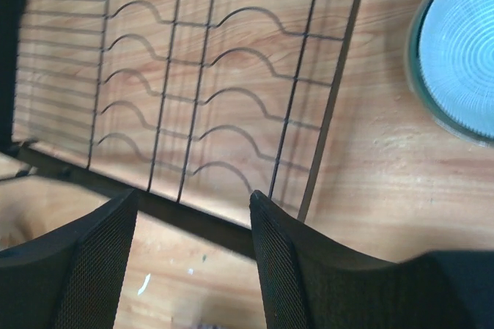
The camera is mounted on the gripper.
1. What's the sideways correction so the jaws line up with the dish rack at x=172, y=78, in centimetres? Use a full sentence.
With respect to the gripper tips, the lateral displacement of the dish rack at x=172, y=78 is 3.0cm left.
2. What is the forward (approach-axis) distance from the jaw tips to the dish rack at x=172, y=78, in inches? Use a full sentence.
The forward offset of the dish rack at x=172, y=78 from the gripper's fingertips along the approach axis is 7.9in.
